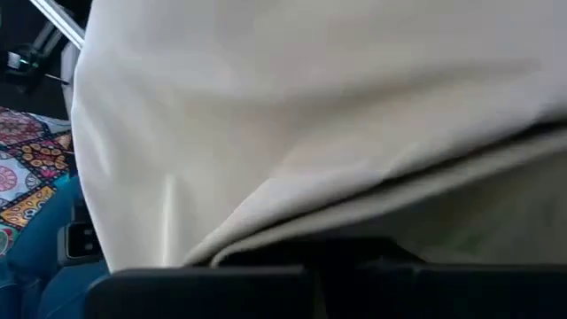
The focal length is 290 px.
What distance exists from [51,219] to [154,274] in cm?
87.7

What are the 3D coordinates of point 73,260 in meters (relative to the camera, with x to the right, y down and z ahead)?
(-0.236, 0.114, 0.323)

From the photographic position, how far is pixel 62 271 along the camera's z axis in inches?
24.63

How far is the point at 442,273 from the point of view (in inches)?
1.40

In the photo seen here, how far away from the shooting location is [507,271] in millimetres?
36

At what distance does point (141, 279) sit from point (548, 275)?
1.98 inches

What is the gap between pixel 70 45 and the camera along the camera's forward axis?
0.57 meters

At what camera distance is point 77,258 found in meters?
0.32

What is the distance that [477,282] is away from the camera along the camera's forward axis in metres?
0.04

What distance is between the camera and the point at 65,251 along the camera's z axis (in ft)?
1.06

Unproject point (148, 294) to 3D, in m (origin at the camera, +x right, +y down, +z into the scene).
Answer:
(-0.016, 0.017, 0.035)

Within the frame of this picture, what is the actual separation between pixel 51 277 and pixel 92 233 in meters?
0.46

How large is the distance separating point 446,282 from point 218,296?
2.8 centimetres

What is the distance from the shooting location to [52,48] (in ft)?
1.84

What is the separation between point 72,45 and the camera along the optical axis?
57.3cm

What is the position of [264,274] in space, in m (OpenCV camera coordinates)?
(-0.002, 0.014, 0.035)
